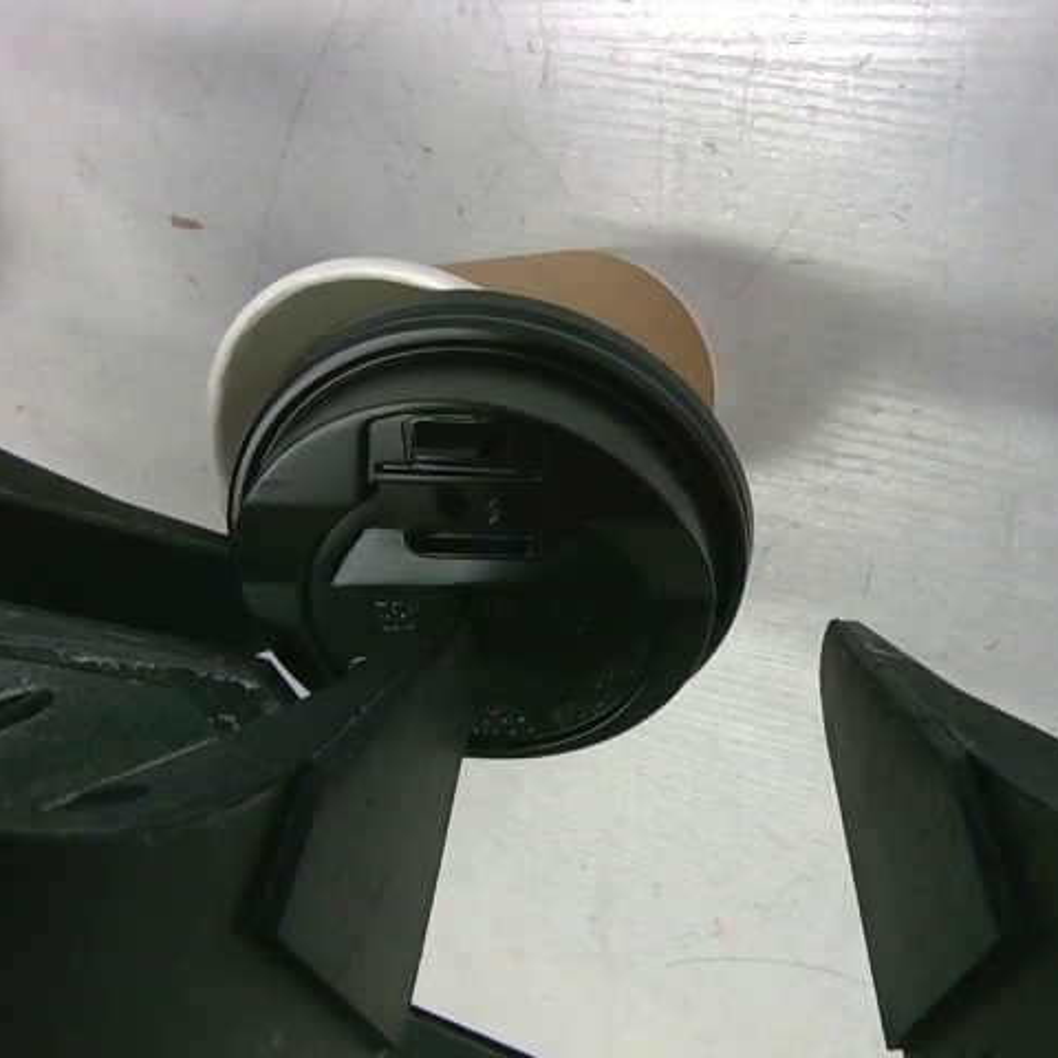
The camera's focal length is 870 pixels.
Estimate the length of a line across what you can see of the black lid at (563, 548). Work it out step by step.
Physical size ≈ 8.1 cm
Opposite edges: (255, 425), (732, 616)
Apparent size = √((732 − 255)² + (616 − 425)²) = 514 px
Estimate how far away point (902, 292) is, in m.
0.195
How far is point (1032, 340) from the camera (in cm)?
19.0
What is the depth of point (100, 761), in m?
0.141
